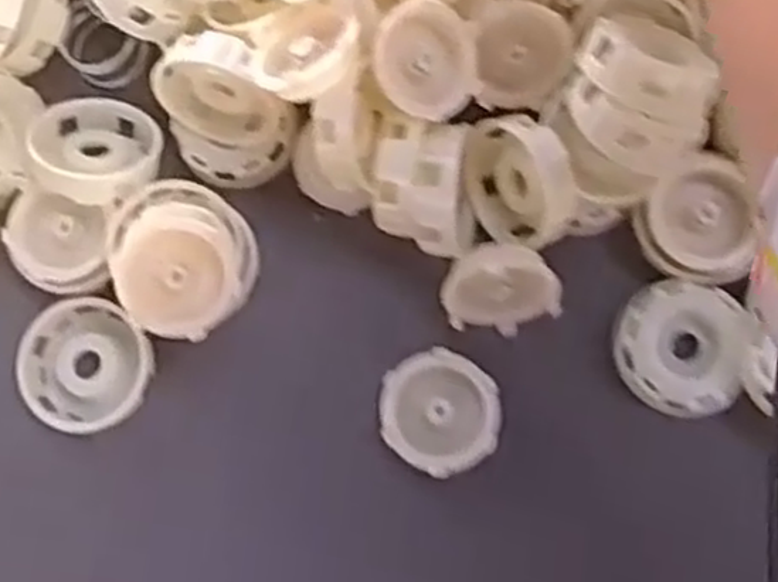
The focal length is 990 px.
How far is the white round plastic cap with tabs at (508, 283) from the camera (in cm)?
46.4
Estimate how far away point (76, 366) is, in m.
0.47
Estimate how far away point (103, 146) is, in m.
0.48
